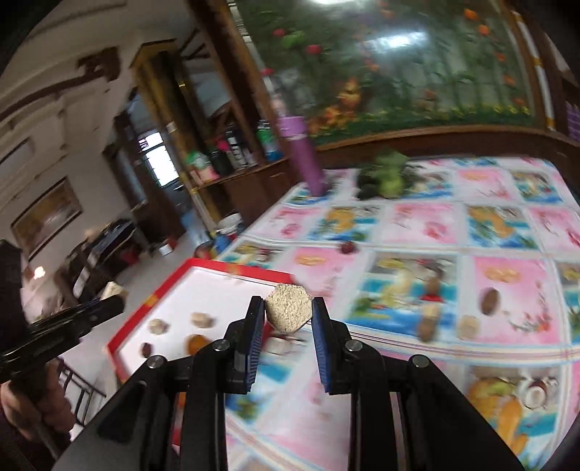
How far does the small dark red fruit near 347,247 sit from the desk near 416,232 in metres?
0.114 m.

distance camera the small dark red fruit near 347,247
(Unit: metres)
0.319 m.

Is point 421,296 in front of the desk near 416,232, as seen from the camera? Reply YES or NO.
YES.

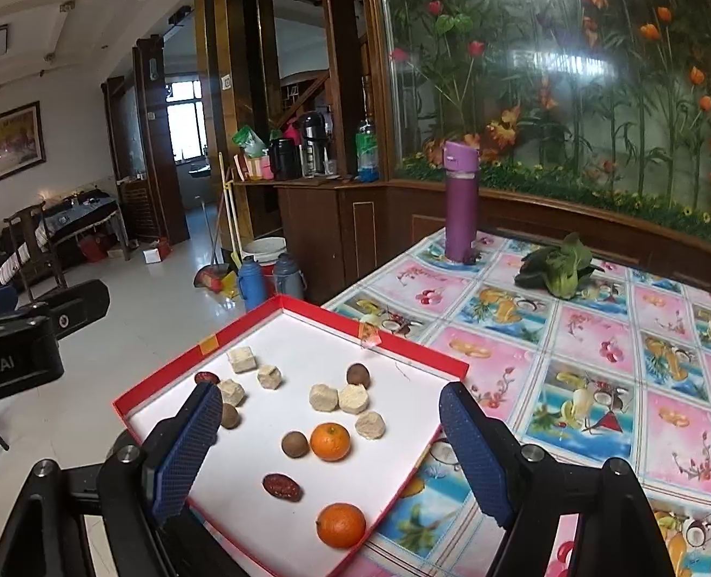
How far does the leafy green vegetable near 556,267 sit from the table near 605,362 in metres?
0.171 m.

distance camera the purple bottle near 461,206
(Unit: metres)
0.567 m.

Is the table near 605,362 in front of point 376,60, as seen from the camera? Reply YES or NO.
YES.

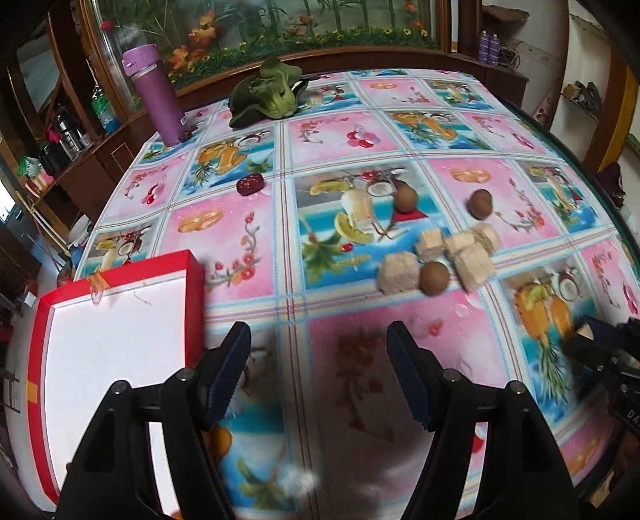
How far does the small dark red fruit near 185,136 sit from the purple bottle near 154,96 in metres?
0.104 m.

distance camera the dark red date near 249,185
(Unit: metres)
0.222 m.

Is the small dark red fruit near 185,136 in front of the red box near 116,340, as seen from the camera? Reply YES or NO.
NO.

